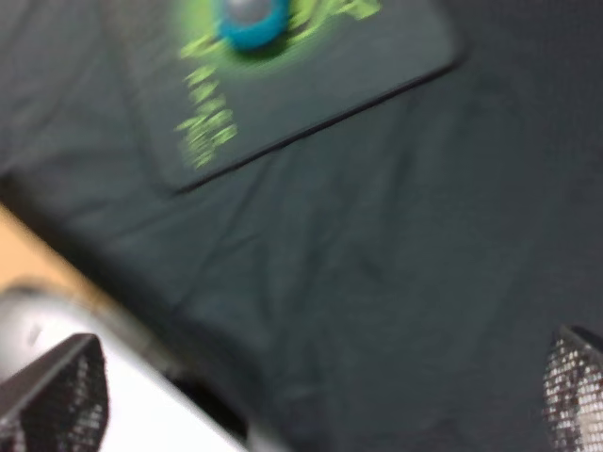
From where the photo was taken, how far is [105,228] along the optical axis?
433 mm

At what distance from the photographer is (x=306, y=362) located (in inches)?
14.63

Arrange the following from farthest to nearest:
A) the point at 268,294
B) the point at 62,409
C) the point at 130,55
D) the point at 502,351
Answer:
the point at 130,55 > the point at 268,294 > the point at 502,351 > the point at 62,409

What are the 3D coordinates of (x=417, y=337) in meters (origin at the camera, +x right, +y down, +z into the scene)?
(0.072, 0.069, 0.361)

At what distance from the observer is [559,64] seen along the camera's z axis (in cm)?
40.0

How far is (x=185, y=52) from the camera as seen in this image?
18.46 inches

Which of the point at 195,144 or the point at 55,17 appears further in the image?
the point at 55,17

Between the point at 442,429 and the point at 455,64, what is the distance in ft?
0.821

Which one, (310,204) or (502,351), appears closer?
(502,351)

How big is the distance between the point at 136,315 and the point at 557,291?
0.910 feet

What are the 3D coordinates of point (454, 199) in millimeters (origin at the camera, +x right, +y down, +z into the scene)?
(101, -19, 384)

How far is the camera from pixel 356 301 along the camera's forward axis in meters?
0.377

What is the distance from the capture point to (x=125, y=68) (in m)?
0.476

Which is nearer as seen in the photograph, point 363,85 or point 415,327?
point 415,327

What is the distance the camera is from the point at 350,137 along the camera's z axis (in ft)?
1.366

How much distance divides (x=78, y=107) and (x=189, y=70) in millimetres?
97

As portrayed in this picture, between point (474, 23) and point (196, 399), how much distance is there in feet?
1.083

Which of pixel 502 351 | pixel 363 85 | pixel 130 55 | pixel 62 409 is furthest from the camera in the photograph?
pixel 130 55

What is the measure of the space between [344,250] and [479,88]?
0.149 m

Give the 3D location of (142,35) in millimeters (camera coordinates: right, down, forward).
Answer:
(-134, -161, 484)

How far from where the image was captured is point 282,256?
0.399 m

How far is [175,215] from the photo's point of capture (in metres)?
0.425

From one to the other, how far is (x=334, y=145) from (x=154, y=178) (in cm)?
13.9
